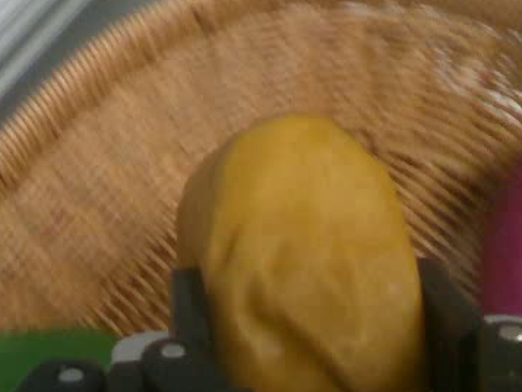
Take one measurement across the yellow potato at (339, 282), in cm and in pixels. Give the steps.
Physical size ≈ 3.9 cm
Endpoints: (215, 321), (414, 259)
Apparent size = √((414 - 215)² + (321 - 259)²) = 208 px
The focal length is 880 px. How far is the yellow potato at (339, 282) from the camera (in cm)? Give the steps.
Depth = focal length · physical size / apparent size = 880 · 3.9 / 208 = 16.5 cm
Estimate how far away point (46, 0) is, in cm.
51.4
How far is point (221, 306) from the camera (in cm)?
16.7
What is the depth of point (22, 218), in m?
0.335
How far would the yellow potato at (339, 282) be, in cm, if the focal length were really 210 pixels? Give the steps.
Depth = focal length · physical size / apparent size = 210 · 3.9 / 208 = 3.9 cm
